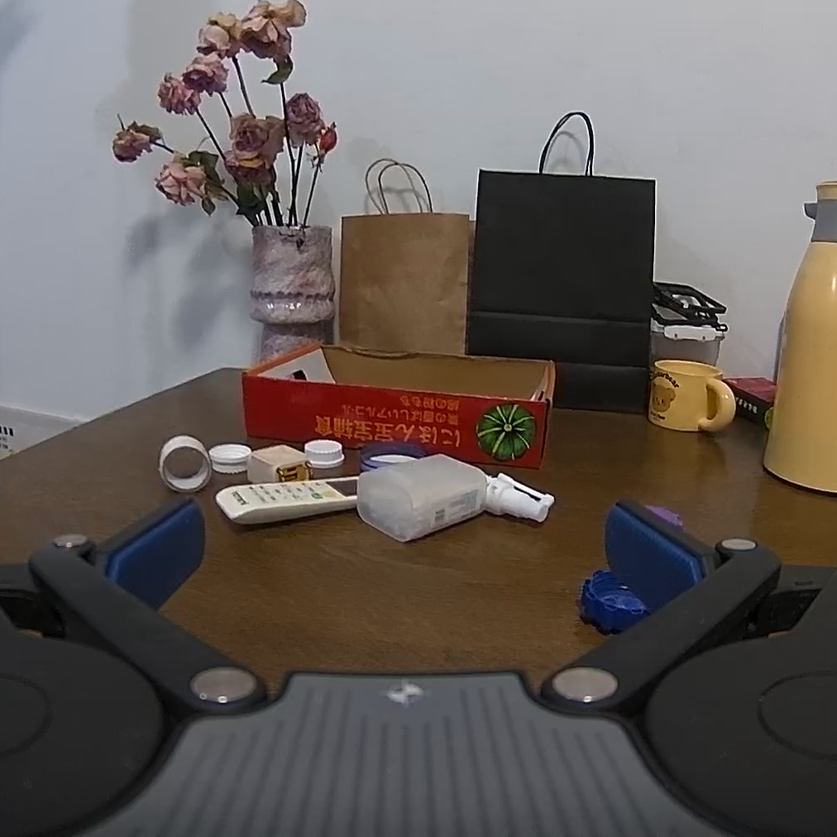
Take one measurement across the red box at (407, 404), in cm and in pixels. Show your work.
Real span: about 32.5 cm
Edges: (242, 392), (548, 415)
Span in the image = sqrt((548 - 242)^2 + (415 - 392)^2) = 307 px
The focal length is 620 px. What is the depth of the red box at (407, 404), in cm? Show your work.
Distance from the camera = focal length * real span / span in the image = 620 * 32.5 / 307 = 65.6 cm
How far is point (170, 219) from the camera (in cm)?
105.5
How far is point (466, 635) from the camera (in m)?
0.33
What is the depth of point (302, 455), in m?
0.52
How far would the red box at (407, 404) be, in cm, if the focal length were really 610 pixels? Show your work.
Distance from the camera = focal length * real span / span in the image = 610 * 32.5 / 307 = 64.6 cm
